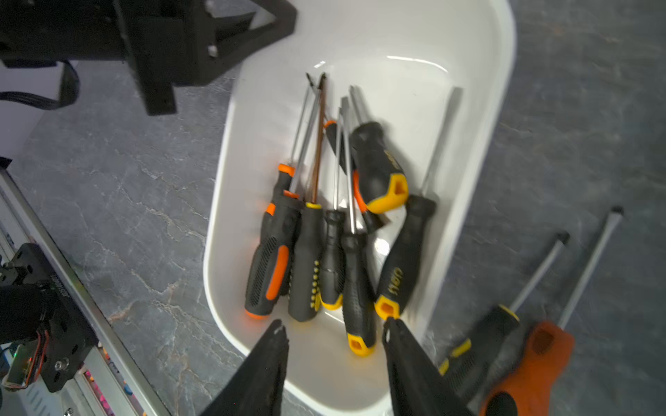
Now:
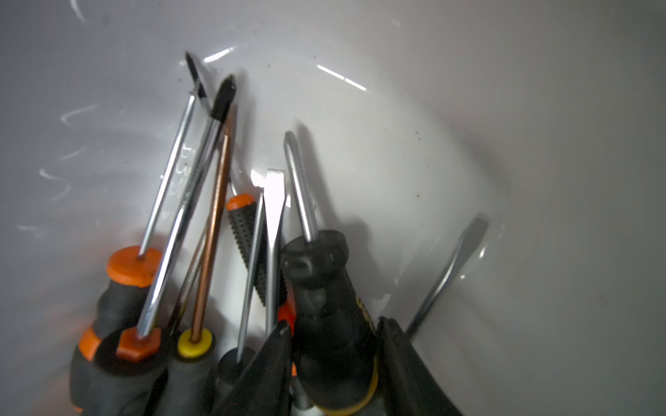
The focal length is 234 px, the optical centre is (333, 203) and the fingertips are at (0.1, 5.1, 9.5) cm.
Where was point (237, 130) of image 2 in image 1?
[326, 97]
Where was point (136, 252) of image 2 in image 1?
[285, 162]
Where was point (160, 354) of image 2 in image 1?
[299, 201]
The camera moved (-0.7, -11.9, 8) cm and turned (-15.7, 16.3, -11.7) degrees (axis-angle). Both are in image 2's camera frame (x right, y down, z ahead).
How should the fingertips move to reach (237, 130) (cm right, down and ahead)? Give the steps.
Same point in image 1: (326, 97)
Lens distortion: small, but non-square pixels can throw off triangulation
Depth by eye ≈ 9.4 cm
Right of the camera = (x − centre x) × depth ÷ focal length = (237 − 333) × 9.4 ÷ 234 = -3.9 cm
Down from the camera = (y − centre y) × depth ÷ focal length = (130 − 203) × 9.4 ÷ 234 = -2.9 cm
Offset = (right, down, depth) − fingertips = (-3.9, -2.9, 9.4) − (0.1, 5.1, 9.5) = (-4.0, -8.0, -0.1) cm
Would closing now pinch that exact spot? no
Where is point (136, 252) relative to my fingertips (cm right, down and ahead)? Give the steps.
Same point in image 1: (285, 162)
Lens distortion: small
Without the rotation = (285, 162) rotated by (15.7, -16.3, 11.7) degrees = (219, 63)
Disparity in y = 63 − 252 = -189 px
Pixels from centre = 63 − 203 = -140 px
Depth = (focal length × move down − pixels from centre × move ahead) ÷ disparity = (234 × (-11.9) − (-140) × 8) ÷ (-189) = (-2784.6 − (-1120)) ÷ (-189) = -1664.6 ÷ (-189) = 8.8 cm
Right of the camera = (x − centre x) × depth ÷ focal length = (136 − 333) × 8.8 ÷ 234 = -7.4 cm
Down from the camera = (y − centre y) × depth ÷ focal length = (252 − 203) × 8.8 ÷ 234 = 1.8 cm
Offset = (right, down, depth) − fingertips = (-7.4, 1.8, 8.8) − (0.1, 5.1, 9.5) = (-7.5, -3.3, -0.7) cm
Would closing now pinch that exact spot? no
